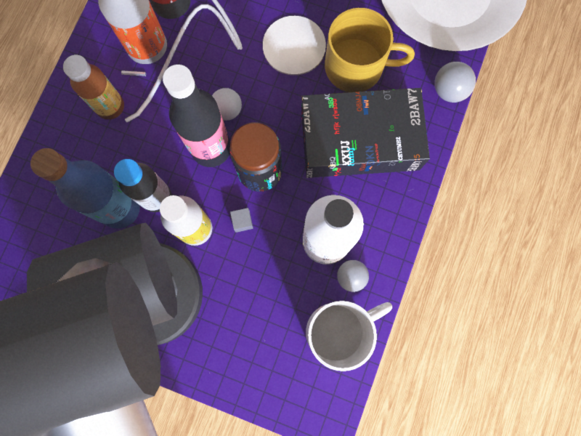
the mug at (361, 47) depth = 801 millimeters
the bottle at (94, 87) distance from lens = 692 millimeters
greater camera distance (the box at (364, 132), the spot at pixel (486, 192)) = the spot at pixel (486, 192)
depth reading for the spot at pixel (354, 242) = 604 millimeters
